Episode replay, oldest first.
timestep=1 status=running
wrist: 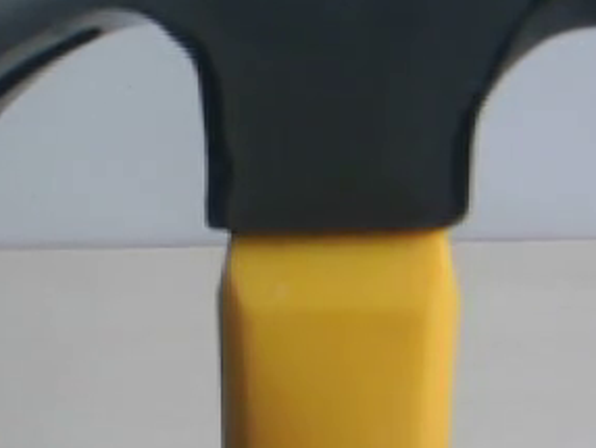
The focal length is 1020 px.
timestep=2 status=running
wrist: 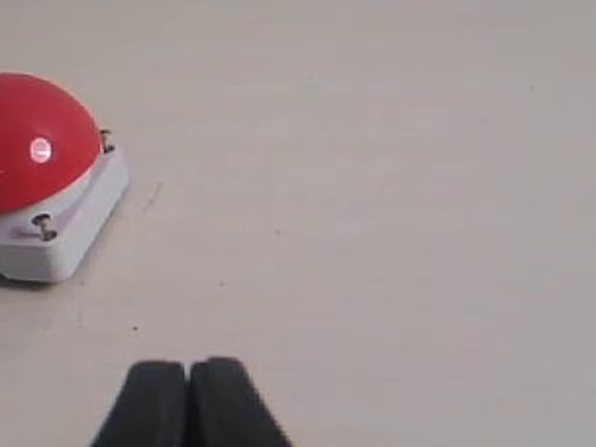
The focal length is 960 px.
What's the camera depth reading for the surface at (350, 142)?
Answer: About 495 mm
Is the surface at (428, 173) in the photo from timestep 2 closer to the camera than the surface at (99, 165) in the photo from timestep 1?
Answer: Yes
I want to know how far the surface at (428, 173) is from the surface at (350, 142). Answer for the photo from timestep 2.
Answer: About 48 mm
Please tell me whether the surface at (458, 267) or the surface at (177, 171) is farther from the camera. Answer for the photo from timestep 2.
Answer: The surface at (177, 171)
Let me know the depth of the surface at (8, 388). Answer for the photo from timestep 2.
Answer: About 369 mm
